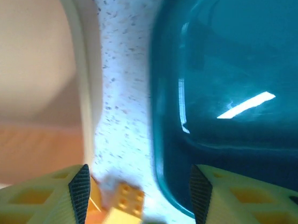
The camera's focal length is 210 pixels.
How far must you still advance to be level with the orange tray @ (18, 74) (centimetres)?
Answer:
10.6 centimetres
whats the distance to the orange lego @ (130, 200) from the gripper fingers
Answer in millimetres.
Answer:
145 millimetres
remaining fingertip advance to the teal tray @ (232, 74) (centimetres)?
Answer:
8.2 centimetres
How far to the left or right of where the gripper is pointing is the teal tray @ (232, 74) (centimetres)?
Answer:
right by 7.1 centimetres
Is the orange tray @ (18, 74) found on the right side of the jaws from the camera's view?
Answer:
no
